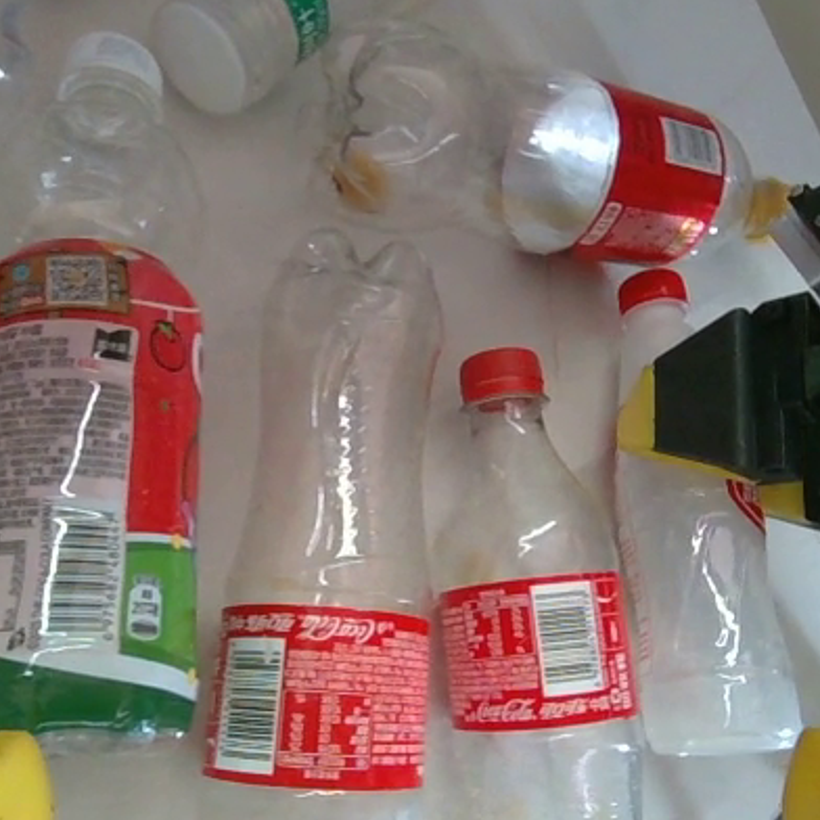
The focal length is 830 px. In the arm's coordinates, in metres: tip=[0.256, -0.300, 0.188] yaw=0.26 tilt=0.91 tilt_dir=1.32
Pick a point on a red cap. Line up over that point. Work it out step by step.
Red cap: at (500, 373)
Going straight down, the gripper lands at: (152, 754)
Offset right in the picture ≈ 0.113 m
Offset up in the picture ≈ 0.123 m
Picture right, in the arm's axes = (cos(yaw), sin(yaw)) = (cos(0.26), sin(0.26)) = (0.966, 0.257)
Picture up, in the arm's axes = (-sin(yaw), cos(yaw)) = (-0.257, 0.966)
Move = offset right * picture right + offset up * picture up = 0.113 * (0.966, 0.257) + 0.123 * (-0.257, 0.966) = (0.078, 0.148) m
Goal = tip + move = (0.256, -0.300) + (0.078, 0.148) = (0.334, -0.152) m
Distance to move = sqrt(0.078^2 + 0.148^2) = 0.167 m
Lined up before the move (within 0.02 m)? 0.167 >= 0.02, so no
